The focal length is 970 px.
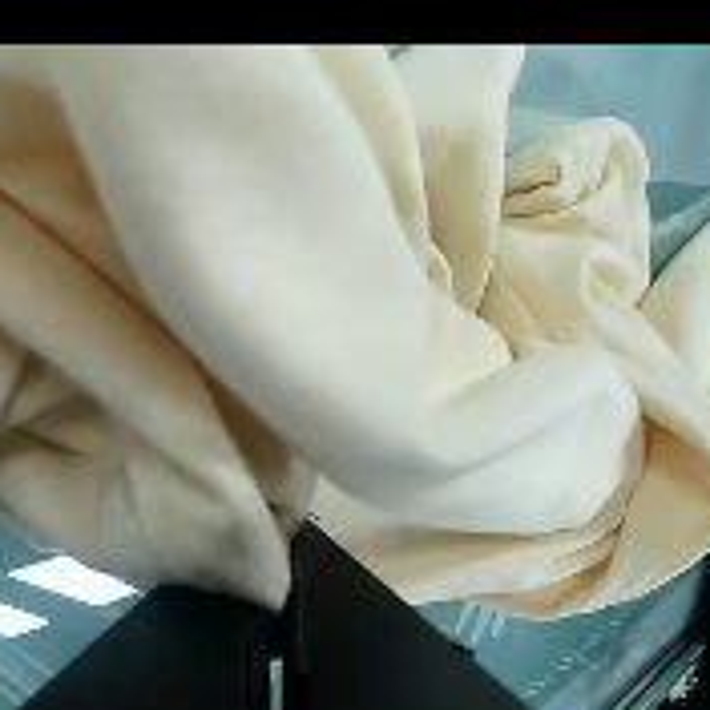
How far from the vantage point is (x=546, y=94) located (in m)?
0.325

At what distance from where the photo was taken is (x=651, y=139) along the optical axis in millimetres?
409

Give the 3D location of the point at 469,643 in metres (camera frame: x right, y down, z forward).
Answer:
(0.046, 0.116, 0.389)

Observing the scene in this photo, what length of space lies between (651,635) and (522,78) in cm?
43.1

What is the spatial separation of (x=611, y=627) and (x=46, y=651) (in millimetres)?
407

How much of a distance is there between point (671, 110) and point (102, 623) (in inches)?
12.68

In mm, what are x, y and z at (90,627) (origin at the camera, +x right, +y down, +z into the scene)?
(-59, 61, 212)

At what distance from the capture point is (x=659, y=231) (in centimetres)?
44.3

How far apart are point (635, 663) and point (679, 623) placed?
8.7cm

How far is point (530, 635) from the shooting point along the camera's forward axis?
44.1 centimetres

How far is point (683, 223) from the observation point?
0.466m

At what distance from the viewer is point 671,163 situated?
435 millimetres

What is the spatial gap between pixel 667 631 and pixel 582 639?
17.7 cm

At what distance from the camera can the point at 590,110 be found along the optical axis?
1.167 ft

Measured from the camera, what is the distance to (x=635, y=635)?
588 mm

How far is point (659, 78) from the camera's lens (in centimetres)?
40.0

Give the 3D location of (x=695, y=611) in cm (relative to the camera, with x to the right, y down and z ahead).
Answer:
(24.4, 18.4, 70.5)
